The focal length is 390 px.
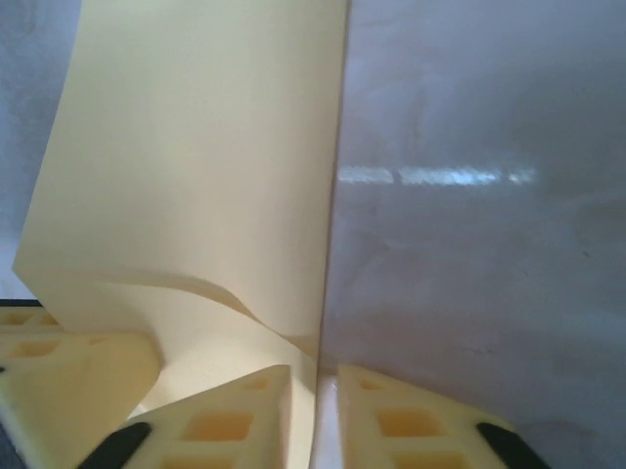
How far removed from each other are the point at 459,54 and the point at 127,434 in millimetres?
85

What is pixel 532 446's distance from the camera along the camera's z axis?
0.073 metres

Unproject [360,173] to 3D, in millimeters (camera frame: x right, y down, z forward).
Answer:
(10, -14, 82)

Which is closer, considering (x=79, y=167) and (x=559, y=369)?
(x=559, y=369)

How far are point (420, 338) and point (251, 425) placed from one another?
39mm

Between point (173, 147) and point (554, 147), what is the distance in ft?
0.306

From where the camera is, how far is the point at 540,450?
7.2 cm

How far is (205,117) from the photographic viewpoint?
0.331 ft

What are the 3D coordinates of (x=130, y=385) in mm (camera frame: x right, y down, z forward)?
(-53, 42, 110)

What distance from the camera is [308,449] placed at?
108 millimetres

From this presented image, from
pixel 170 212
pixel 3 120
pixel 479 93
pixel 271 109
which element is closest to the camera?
pixel 479 93

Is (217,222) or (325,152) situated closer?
(325,152)

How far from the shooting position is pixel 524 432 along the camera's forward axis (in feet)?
0.241

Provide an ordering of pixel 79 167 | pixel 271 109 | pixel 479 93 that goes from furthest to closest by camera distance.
1. pixel 79 167
2. pixel 271 109
3. pixel 479 93

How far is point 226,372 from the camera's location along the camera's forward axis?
117 millimetres

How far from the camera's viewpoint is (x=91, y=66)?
0.407 feet

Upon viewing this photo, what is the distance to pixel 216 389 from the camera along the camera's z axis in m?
0.076

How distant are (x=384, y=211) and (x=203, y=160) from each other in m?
0.053

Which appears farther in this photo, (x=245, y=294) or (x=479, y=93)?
(x=245, y=294)

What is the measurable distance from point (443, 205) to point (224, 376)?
0.084m

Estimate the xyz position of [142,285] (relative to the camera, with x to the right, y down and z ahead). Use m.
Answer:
(-0.058, 0.016, 0.129)

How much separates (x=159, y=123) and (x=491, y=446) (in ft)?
0.361

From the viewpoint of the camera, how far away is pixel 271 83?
3.53 inches
